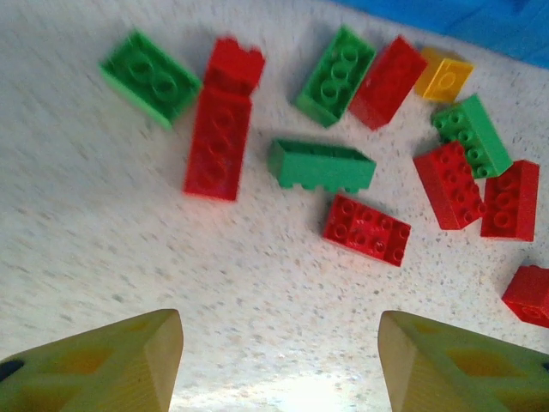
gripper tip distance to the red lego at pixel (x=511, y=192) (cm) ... 26.4
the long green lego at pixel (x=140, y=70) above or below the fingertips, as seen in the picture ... above
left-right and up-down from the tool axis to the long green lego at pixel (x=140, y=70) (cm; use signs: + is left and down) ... (8.0, -5.5)
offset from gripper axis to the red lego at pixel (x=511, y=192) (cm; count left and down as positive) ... (-18.8, 4.0)
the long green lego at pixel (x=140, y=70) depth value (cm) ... 18.9
